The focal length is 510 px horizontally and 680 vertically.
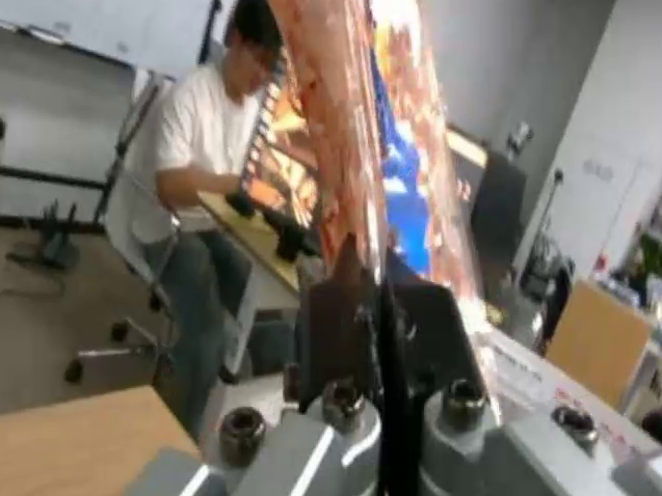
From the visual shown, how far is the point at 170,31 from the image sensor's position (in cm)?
293.7

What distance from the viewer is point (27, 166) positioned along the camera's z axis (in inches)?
103.88

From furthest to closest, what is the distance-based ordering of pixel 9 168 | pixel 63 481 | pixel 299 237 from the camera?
pixel 9 168 → pixel 299 237 → pixel 63 481

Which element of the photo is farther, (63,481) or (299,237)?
(299,237)

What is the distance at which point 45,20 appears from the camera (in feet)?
7.74

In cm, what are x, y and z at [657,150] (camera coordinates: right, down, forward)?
(299.7, -66.7, 469.6)

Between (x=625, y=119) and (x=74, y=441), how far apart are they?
17.607 feet

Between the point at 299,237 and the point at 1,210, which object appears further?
the point at 1,210

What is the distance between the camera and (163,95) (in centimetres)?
189.7

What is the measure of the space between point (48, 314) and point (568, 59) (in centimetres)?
533.5

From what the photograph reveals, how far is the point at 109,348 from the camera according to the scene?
2267 millimetres

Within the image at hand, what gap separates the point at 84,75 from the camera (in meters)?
2.70

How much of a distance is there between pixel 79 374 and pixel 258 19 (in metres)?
1.28

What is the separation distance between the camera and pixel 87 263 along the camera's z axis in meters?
2.78

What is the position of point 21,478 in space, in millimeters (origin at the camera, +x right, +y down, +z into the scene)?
(-332, 186, 525)

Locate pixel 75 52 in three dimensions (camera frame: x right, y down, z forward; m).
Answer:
(-1.278, -0.733, 2.526)

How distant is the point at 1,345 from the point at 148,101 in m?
0.94

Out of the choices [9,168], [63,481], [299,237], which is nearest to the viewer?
[63,481]

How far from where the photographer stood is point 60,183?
2.75 meters

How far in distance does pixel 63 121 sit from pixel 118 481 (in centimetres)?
254.3

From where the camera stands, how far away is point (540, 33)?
5668 millimetres

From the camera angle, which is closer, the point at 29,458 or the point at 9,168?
the point at 29,458

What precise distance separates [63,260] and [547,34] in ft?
16.92
